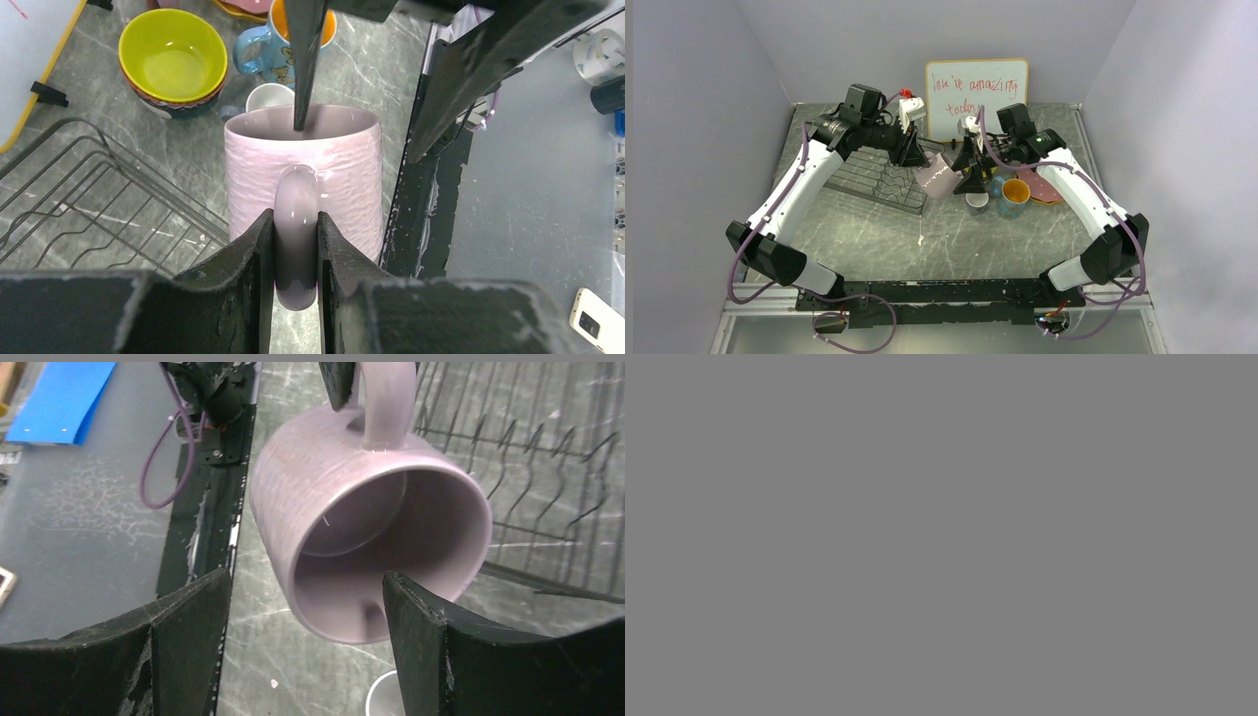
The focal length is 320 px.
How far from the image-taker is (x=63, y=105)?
1.273ft

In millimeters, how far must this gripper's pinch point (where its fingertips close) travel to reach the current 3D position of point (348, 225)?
30

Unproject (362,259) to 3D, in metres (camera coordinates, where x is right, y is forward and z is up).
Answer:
(0.014, 0.089, -0.022)

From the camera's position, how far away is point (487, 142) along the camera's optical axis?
0.585 metres

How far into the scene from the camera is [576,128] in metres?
0.666

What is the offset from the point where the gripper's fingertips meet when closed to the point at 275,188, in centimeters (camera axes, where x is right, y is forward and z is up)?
(-1.2, 1.0, 1.3)

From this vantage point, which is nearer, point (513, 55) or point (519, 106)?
point (513, 55)

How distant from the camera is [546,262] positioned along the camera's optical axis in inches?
22.80

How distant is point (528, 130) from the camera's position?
24.50 inches

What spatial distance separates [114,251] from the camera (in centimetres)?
38.4

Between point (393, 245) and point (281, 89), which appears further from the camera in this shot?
point (393, 245)

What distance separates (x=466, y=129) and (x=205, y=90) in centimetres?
45.2

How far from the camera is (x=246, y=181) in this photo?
165 mm

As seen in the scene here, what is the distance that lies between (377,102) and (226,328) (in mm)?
515

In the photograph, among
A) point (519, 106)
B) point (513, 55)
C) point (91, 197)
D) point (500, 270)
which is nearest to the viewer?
point (513, 55)

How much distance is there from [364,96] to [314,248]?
439 mm

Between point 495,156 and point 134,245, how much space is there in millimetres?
605

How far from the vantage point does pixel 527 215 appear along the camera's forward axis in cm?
58.4

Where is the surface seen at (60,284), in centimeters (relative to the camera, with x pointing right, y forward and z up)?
(-2.7, 3.4, -1.1)

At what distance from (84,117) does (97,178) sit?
0.082 m

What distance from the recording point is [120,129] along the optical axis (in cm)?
41.0

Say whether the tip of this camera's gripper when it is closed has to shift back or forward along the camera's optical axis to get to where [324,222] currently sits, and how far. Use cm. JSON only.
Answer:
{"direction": "back", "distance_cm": 2.5}

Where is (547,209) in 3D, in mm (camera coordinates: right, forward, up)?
(452, 602, -59)

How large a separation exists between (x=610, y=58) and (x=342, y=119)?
789mm

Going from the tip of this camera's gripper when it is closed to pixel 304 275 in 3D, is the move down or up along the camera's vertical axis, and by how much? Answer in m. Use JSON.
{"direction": "down", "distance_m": 0.022}

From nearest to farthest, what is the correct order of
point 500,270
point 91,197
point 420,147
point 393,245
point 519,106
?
point 420,147 < point 91,197 < point 393,245 < point 500,270 < point 519,106

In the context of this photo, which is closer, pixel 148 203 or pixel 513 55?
pixel 513 55
